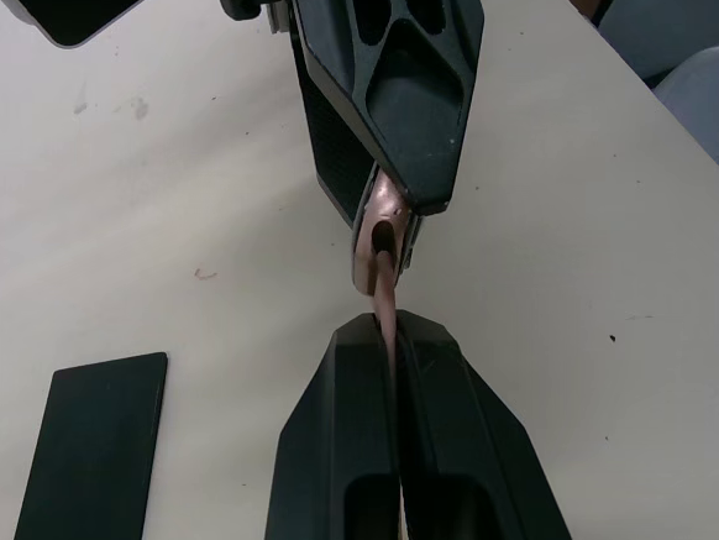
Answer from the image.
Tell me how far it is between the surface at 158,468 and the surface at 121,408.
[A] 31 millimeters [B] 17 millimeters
[A] 31 millimeters
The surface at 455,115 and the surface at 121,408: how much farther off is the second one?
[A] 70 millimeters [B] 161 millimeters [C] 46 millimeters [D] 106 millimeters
[D] 106 millimeters
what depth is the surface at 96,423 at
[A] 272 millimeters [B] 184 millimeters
[B] 184 millimeters
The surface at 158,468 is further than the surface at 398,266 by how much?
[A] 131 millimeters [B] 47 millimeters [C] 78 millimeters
[C] 78 millimeters
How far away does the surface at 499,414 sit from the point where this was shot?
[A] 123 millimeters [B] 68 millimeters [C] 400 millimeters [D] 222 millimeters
[B] 68 millimeters
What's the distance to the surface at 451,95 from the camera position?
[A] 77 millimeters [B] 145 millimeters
[A] 77 millimeters
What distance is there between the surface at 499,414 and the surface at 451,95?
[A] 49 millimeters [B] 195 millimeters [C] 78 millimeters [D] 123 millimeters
[A] 49 millimeters
